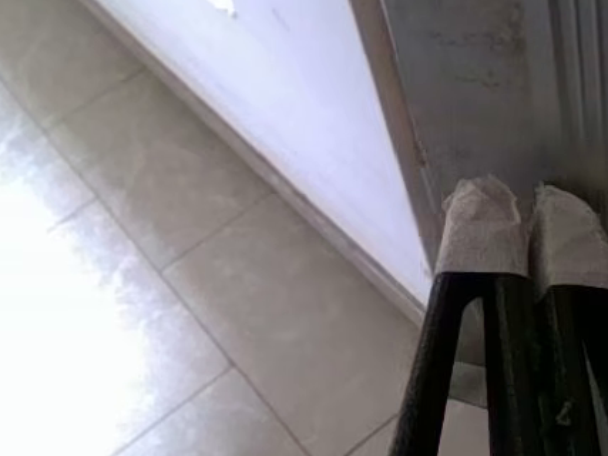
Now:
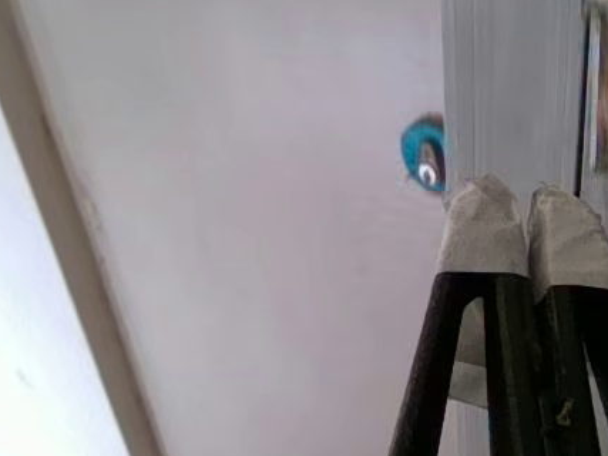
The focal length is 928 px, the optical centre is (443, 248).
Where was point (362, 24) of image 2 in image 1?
out of view
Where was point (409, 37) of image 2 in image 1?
out of view
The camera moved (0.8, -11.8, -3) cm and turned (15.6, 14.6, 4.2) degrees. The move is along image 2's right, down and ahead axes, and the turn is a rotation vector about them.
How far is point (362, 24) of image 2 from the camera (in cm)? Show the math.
Same point in image 1: out of view, so can't triangulate
Depth ≈ 52.6 cm
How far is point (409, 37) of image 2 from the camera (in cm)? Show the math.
Same point in image 1: out of view, so can't triangulate
Depth ≈ 50.8 cm
